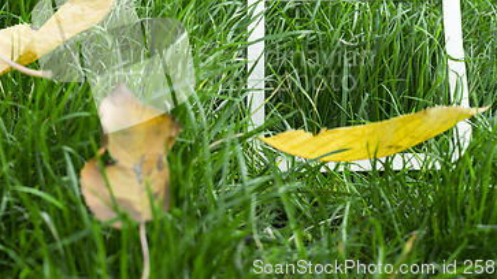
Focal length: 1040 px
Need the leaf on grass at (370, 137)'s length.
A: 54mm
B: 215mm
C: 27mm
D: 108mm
D
